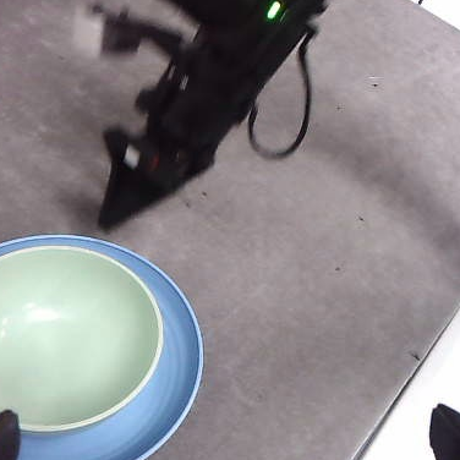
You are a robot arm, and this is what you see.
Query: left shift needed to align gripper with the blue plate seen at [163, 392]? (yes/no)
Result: yes
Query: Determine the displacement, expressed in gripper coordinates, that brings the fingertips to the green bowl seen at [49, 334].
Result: 12 centimeters to the left / 9 centimeters down / 23 centimeters forward
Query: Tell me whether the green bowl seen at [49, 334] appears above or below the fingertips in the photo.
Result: above
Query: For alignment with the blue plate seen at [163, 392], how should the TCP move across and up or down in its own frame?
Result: 4 centimeters to the left / 11 centimeters down
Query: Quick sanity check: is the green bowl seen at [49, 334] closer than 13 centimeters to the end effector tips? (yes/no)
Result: no
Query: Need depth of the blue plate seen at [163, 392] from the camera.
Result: 35 centimeters
